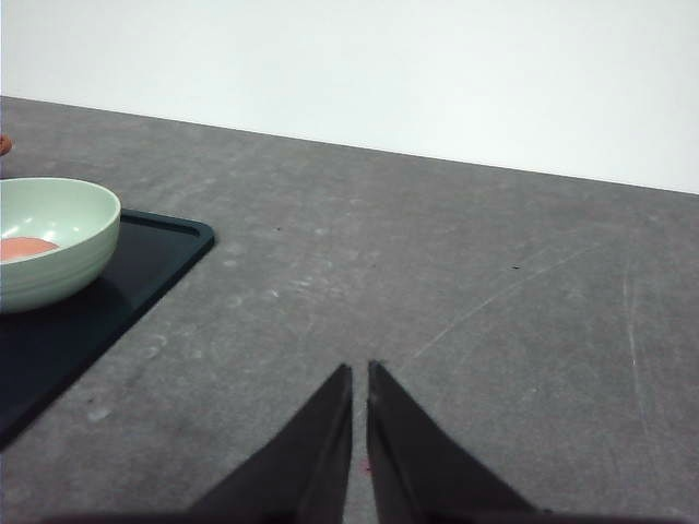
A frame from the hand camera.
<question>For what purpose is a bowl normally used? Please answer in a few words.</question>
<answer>Holding food or other items</answer>
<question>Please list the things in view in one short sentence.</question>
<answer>The photo shows a pale green bowl with an orange-pink item inside, a black tray, a small brownish object at the left edge, a grey surface, a white background and dark gripper fingers.</answer>
<question>Could you check which is nearer to the camera, the spot at pixel (430, 462) or the tray at (142, 273)?</question>
<answer>The spot at pixel (430, 462)</answer>
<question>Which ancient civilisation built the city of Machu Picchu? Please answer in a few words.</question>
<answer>The Inca civilisation</answer>
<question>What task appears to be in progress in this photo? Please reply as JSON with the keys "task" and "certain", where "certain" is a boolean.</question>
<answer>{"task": "unclear; the gripper is open and holds nothing", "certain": false}</answer>
